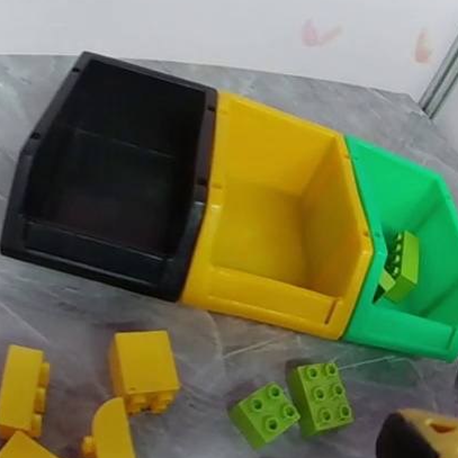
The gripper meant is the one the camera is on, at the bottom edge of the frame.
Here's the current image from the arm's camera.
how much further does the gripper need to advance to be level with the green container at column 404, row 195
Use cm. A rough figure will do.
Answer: Around 33 centimetres to go.
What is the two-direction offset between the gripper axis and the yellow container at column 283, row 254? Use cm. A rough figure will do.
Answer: Move the gripper 9 centimetres to the right and 13 centimetres down.
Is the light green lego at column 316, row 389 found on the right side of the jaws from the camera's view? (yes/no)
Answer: yes
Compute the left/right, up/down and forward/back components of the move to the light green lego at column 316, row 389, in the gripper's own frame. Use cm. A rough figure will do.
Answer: The fingertips will meet the light green lego at column 316, row 389 after a gripper-frame move of 9 centimetres to the right, 15 centimetres down and 14 centimetres forward.
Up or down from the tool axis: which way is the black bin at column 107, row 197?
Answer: To aim directly at the black bin at column 107, row 197, the end effector must shift, in its own frame, down.
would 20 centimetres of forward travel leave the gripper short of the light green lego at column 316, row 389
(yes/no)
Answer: no
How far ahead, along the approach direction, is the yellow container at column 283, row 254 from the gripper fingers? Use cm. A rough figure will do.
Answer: Still 27 centimetres.
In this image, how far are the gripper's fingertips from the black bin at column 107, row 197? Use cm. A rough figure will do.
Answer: roughly 30 centimetres
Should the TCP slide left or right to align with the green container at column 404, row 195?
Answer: Easy: right.
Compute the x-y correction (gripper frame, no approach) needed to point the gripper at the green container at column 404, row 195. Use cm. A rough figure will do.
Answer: The sideways and vertical offset from the gripper's axis to the green container at column 404, row 195 is 22 centimetres to the right and 10 centimetres down.
